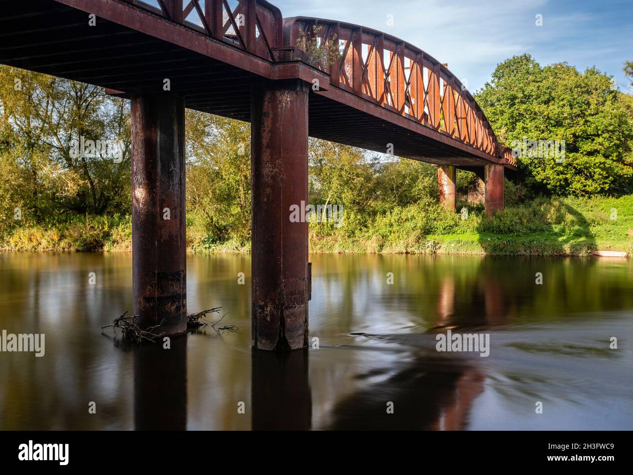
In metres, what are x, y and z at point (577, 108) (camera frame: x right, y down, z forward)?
(19.78, -9.82, 42.79)

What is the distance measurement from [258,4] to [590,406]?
9755 mm

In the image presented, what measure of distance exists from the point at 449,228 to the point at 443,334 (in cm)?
2770

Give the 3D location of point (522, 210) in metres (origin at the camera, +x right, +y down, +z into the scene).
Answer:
(14.54, -1.88, 39.88)

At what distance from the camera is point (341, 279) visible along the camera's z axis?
1032 inches

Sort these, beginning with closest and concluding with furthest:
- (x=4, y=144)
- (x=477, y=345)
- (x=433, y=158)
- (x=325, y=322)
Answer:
(x=477, y=345), (x=325, y=322), (x=433, y=158), (x=4, y=144)

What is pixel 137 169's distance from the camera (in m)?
13.0

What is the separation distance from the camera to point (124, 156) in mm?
45524

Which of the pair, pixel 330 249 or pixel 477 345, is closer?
pixel 477 345

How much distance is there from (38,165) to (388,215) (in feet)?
81.9

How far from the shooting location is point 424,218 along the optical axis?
41.2 metres

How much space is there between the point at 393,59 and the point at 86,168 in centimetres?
3207

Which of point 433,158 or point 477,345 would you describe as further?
point 433,158

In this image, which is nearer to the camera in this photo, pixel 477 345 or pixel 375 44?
pixel 477 345

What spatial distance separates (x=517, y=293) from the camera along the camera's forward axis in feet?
69.9

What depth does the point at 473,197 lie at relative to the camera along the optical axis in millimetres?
49444

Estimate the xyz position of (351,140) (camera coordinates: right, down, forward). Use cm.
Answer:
(138, -385, 2238)

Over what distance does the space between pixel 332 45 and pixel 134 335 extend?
29.6ft

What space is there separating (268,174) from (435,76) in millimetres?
15018

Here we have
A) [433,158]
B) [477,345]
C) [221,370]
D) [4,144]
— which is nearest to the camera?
[221,370]

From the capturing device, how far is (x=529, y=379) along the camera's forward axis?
34.2ft

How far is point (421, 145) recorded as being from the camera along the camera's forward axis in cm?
2585

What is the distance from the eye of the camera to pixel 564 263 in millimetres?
31834
